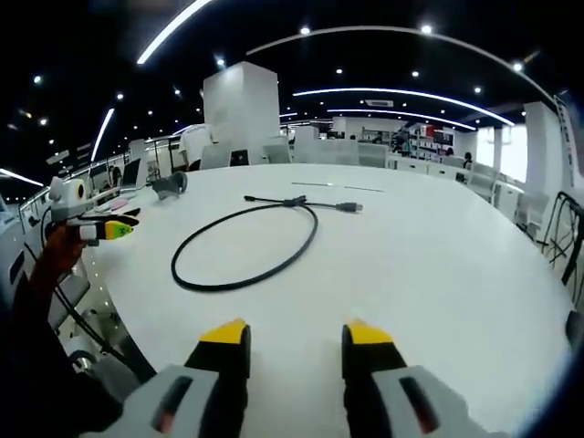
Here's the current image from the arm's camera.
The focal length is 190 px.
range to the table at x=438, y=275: 16.2 cm
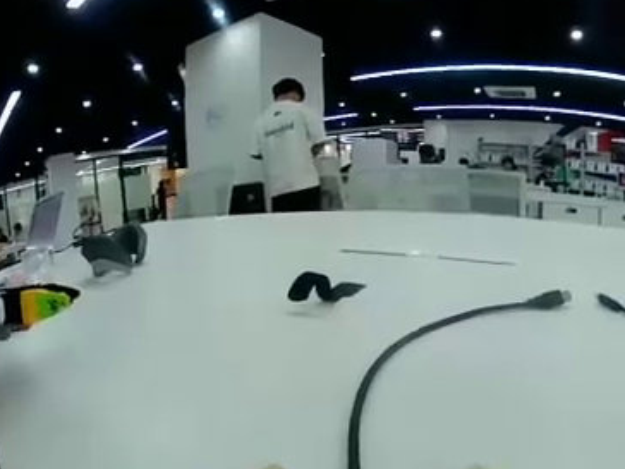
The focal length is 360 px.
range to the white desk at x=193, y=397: 21.5 cm
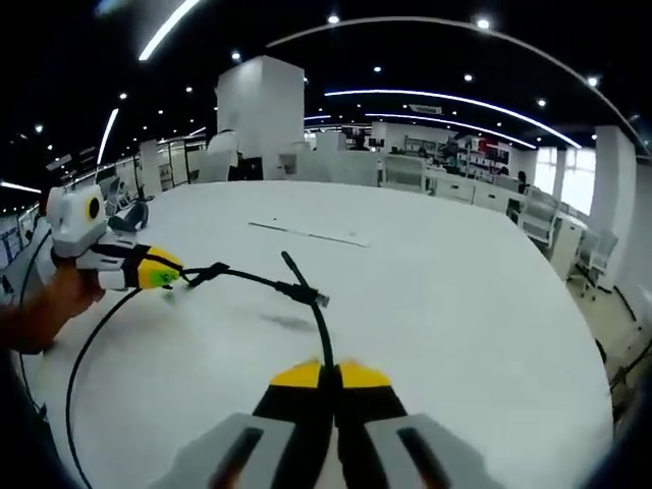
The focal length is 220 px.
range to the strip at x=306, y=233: 40.1 cm
